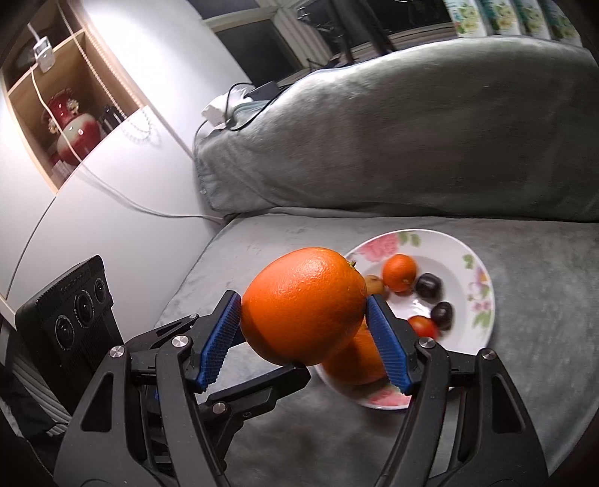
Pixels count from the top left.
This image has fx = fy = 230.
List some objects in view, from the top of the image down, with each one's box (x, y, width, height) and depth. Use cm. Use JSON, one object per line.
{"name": "white floral plate", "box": [315, 229, 180, 180], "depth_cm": 16.2}
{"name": "dark purple grape", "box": [414, 273, 28, 26], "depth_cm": 18.4}
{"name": "small brown fruit", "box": [364, 275, 25, 24], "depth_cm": 21.7}
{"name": "dark purple grape", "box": [431, 302, 23, 29], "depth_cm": 16.0}
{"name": "red cherry tomato", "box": [407, 315, 31, 25], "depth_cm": 15.5}

